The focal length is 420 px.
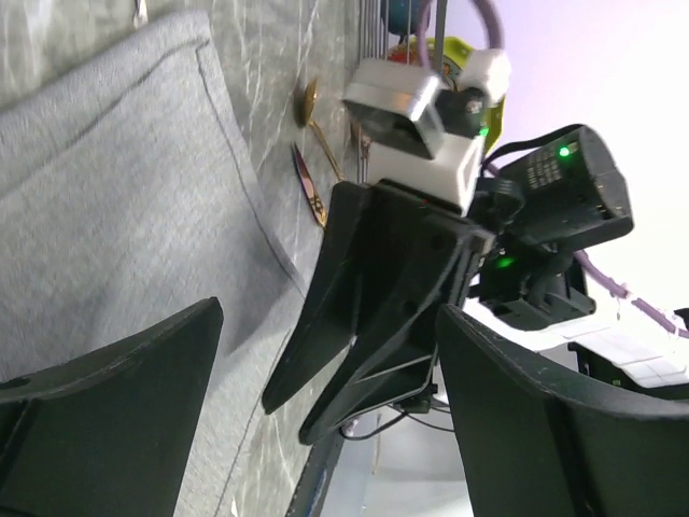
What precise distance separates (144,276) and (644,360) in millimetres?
415

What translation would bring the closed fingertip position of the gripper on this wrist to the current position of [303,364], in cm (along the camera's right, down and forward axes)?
(-1.5, 3.7, 7.2)

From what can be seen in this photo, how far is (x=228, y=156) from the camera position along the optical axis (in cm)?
25.4

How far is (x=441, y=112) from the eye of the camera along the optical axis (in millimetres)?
180

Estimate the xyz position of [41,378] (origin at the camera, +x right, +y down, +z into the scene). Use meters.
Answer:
(-0.057, 0.022, 0.078)

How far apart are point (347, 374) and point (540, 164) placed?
15.7 centimetres

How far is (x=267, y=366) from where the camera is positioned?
0.323 meters

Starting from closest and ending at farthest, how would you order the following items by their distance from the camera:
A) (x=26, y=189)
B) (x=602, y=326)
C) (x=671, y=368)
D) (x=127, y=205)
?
1. (x=26, y=189)
2. (x=127, y=205)
3. (x=602, y=326)
4. (x=671, y=368)

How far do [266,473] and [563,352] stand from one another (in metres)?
0.357

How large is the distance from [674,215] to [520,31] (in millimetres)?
429

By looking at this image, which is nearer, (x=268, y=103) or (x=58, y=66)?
(x=58, y=66)

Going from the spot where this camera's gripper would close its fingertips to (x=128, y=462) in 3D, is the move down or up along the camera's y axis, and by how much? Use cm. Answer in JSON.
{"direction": "down", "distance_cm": 2.5}

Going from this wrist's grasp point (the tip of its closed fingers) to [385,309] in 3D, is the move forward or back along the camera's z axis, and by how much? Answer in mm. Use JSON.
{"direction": "forward", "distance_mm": 43}

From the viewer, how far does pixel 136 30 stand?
172mm

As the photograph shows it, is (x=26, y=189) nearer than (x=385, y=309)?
Yes

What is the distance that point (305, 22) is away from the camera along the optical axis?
0.364 m

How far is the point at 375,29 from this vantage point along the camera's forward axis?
633 mm

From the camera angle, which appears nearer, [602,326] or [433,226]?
[433,226]

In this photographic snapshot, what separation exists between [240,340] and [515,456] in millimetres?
222

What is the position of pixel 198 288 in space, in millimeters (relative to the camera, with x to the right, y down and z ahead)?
(-79, 15, 231)

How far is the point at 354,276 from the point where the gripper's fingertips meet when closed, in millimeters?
83

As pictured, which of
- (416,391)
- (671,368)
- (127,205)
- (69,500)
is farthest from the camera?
(671,368)

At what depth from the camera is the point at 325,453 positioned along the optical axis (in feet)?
1.813

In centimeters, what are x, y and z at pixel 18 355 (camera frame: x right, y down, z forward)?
(-10.4, 3.0, 13.3)

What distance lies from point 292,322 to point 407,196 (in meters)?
0.200

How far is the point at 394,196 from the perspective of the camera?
0.690 feet

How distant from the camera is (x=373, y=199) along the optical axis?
218 mm
